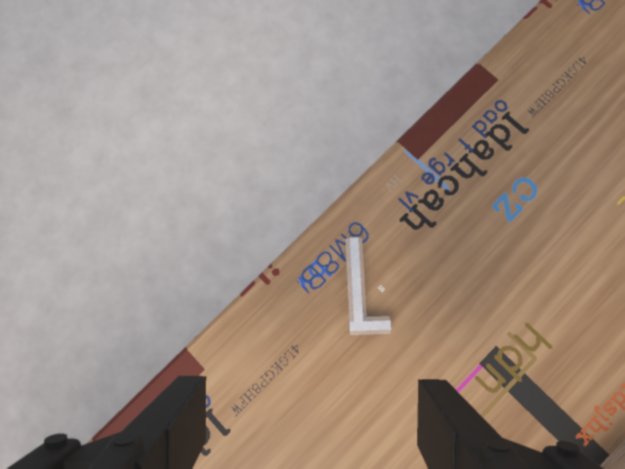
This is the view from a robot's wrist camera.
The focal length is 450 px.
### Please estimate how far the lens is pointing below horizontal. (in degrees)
80

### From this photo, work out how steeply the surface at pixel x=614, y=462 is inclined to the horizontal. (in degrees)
90

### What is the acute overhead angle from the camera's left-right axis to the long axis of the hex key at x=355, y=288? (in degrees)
88

